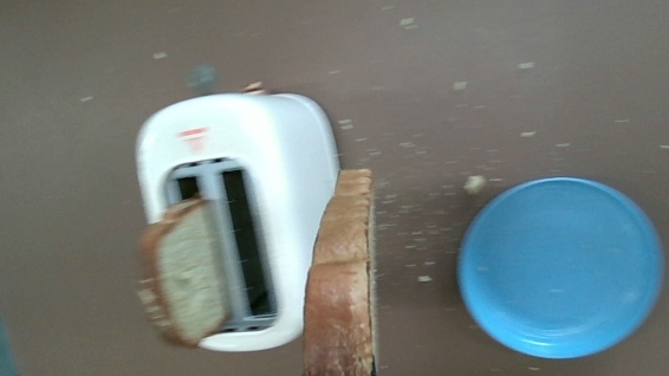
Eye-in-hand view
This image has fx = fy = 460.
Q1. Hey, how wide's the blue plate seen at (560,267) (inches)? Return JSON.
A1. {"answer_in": 8.1}

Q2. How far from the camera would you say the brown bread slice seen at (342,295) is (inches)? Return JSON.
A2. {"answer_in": 4.9}

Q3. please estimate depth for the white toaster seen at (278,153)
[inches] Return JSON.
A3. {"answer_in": 14.4}

